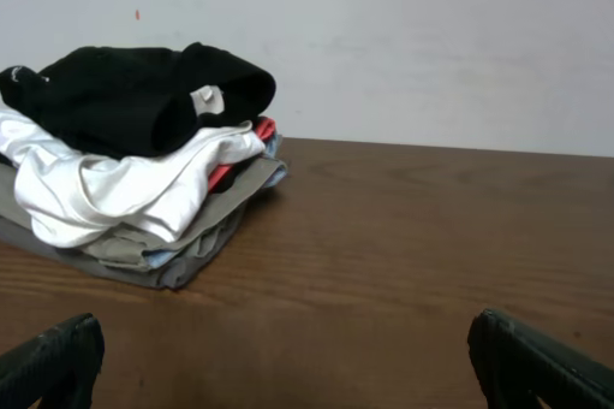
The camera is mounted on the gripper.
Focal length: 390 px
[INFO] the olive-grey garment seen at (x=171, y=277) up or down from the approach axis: down
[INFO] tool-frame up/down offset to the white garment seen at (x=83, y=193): down by 50 mm
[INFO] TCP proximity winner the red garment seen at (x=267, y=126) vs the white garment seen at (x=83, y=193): the white garment
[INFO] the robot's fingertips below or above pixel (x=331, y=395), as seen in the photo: above
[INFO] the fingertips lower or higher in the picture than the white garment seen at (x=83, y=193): lower
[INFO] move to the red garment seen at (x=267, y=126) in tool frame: left by 22 mm, down by 52 mm, forward by 344 mm
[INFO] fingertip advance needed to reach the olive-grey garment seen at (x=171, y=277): 178 mm
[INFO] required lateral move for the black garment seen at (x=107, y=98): left
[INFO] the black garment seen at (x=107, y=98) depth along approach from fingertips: 267 mm
